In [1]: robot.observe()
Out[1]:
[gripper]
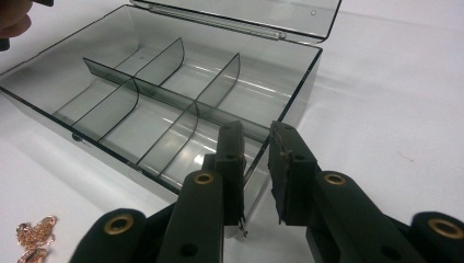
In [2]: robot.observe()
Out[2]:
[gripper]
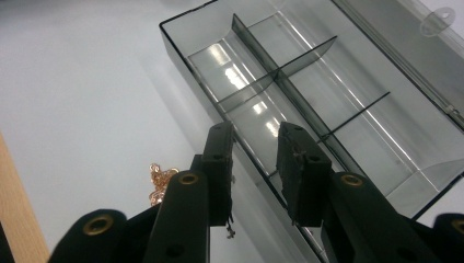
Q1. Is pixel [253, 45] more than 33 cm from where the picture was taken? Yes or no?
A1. No.

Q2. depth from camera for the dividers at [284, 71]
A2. 18.2 cm.

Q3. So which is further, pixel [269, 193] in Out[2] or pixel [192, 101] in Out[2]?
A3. Pixel [192, 101] in Out[2].

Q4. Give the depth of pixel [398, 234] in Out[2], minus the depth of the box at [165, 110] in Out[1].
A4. -13.4 cm.

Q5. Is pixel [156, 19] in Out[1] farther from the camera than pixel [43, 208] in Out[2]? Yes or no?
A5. Yes.

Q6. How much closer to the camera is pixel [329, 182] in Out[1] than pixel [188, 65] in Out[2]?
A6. 8.1 cm.

